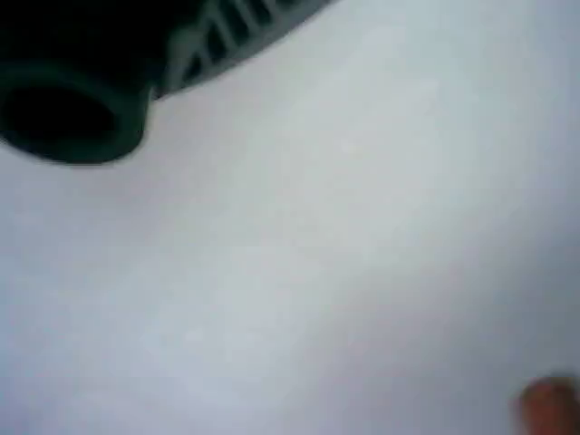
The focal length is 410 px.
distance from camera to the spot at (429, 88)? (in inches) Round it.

Looks like 4 inches.

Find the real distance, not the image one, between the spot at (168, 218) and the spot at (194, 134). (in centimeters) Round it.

Somewhere around 3 centimeters.

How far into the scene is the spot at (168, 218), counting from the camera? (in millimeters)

That's 131 millimeters.

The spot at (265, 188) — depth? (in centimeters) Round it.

Looks like 13 centimeters.

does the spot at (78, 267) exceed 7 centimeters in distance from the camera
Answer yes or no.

yes

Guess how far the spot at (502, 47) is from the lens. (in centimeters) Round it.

Somewhere near 11 centimeters.

